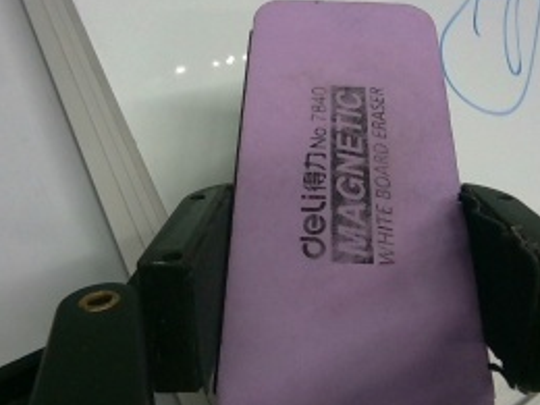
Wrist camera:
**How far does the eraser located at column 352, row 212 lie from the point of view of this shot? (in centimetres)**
about 9.4 centimetres

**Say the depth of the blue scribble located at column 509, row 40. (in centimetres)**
about 23.2 centimetres

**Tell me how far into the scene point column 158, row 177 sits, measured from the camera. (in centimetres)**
about 15.5 centimetres

